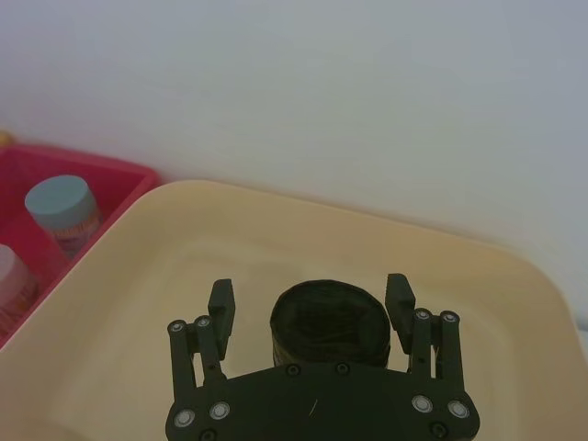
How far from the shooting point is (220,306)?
157 millimetres

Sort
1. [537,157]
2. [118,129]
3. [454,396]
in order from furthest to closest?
[118,129]
[537,157]
[454,396]

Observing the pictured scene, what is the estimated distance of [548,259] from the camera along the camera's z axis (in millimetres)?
298

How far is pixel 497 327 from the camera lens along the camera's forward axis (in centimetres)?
31.4

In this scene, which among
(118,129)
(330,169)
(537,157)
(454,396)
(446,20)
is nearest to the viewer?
(454,396)

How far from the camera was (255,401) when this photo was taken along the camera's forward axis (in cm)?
10.5

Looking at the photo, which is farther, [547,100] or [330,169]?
[330,169]

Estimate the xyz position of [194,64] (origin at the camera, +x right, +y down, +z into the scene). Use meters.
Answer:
(-0.079, -0.122, 0.281)

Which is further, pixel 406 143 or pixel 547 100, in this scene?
pixel 406 143

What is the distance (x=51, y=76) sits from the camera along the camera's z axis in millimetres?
329

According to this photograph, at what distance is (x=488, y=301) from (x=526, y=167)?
130 mm

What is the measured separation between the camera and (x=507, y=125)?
23.6 cm

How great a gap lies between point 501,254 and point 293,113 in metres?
0.201

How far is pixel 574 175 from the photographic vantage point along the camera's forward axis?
9.47 inches

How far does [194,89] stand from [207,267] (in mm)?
167

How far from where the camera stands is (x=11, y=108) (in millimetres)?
372

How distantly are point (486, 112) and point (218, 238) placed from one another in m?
0.261

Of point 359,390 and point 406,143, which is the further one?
point 406,143

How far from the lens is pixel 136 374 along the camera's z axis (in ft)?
0.931

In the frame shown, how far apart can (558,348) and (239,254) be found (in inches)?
10.89

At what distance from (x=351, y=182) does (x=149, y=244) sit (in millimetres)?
194

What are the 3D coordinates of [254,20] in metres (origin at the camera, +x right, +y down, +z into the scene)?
(-0.028, -0.136, 0.243)

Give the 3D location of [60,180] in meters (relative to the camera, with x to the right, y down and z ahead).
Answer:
(-0.209, -0.035, 0.317)
